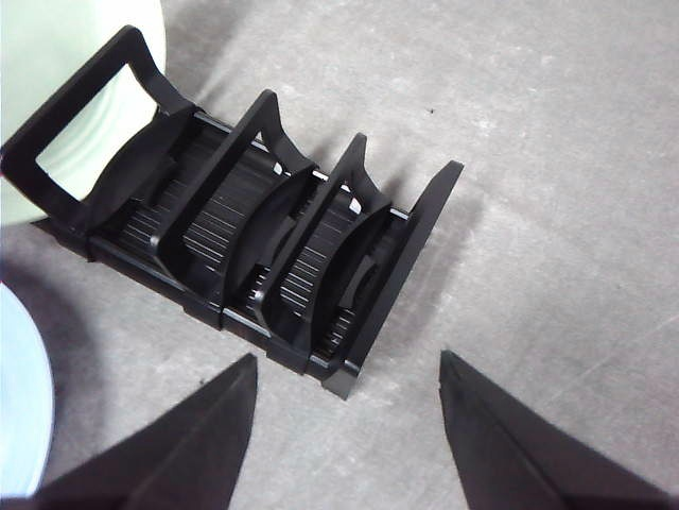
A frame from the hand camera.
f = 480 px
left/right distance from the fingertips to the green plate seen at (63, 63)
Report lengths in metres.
0.190 metres to the left.
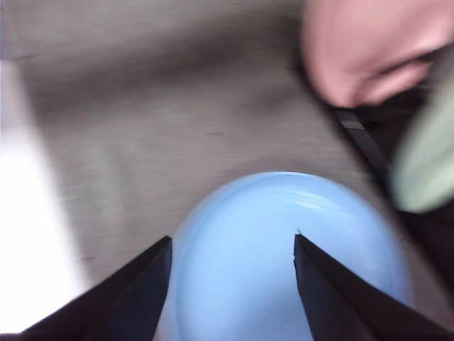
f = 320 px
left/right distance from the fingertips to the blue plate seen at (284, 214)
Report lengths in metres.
0.049 metres to the right.
